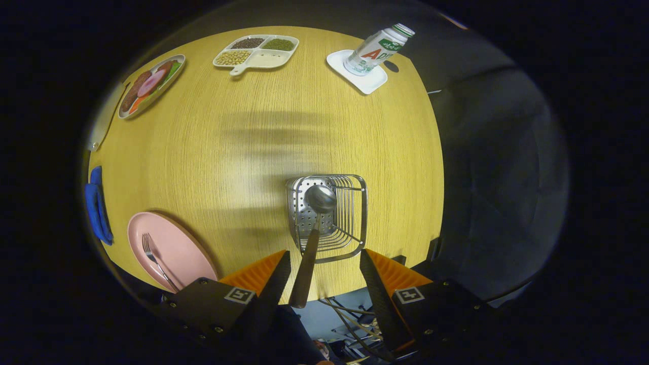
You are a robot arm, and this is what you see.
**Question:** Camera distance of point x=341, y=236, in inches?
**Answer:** 10.8

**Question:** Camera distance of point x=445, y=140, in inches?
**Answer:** 23.6

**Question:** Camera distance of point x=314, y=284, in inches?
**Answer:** 10.6

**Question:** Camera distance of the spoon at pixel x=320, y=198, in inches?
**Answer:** 9.7

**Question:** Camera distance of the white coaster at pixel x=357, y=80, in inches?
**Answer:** 10.8

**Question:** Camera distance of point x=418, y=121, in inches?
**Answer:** 13.9

